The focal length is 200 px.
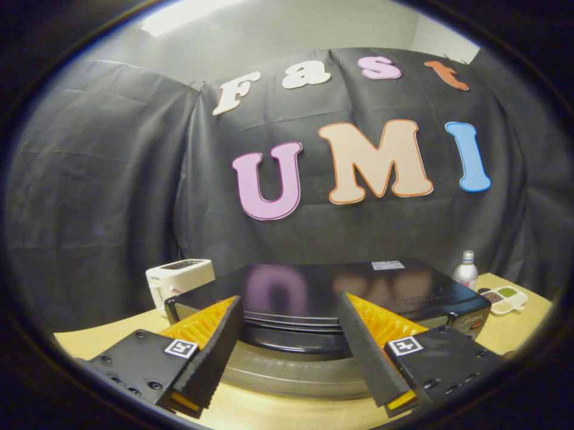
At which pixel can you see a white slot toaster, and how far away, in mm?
(179, 280), 436 mm

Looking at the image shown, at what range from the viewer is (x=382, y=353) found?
0.06 meters

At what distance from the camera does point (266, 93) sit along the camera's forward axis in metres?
0.73

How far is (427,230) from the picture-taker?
0.49 meters

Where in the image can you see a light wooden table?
[87,343]

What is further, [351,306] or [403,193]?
[403,193]

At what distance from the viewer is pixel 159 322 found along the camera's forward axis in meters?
0.39

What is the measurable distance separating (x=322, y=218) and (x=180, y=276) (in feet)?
1.54

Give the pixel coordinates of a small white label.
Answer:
(388,264)

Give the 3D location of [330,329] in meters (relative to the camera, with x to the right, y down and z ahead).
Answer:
(0.033, 0.103, 0.126)

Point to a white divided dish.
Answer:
(503, 298)

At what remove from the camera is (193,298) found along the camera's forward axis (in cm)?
19.3

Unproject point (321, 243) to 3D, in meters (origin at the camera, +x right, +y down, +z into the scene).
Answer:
(0.111, 0.107, 0.620)

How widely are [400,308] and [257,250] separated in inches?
24.87

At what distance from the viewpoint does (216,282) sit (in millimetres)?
255

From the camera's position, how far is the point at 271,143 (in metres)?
0.70

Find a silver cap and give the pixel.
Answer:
(468,255)

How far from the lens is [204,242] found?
81.6 centimetres

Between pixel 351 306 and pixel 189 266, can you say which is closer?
pixel 351 306

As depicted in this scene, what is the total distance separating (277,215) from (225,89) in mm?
917

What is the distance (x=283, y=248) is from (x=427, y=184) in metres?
0.54

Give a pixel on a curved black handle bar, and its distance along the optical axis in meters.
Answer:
(291, 343), 0.117 meters
